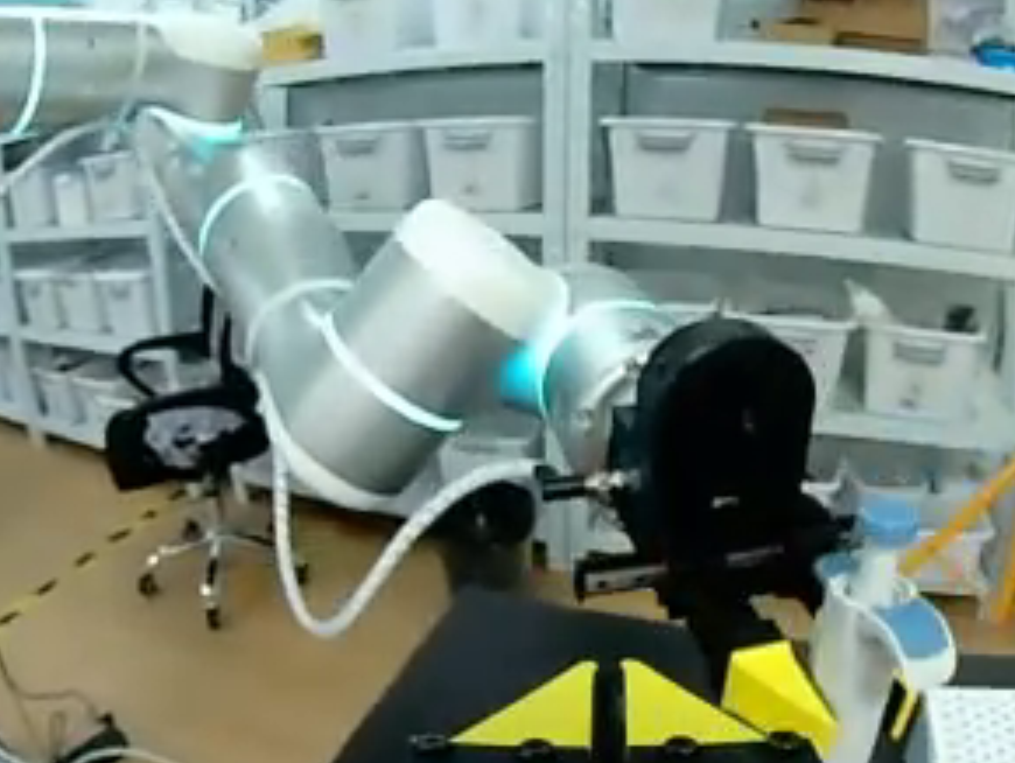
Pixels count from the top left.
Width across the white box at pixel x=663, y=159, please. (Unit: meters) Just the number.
0.24
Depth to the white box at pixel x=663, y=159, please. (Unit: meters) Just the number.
1.58
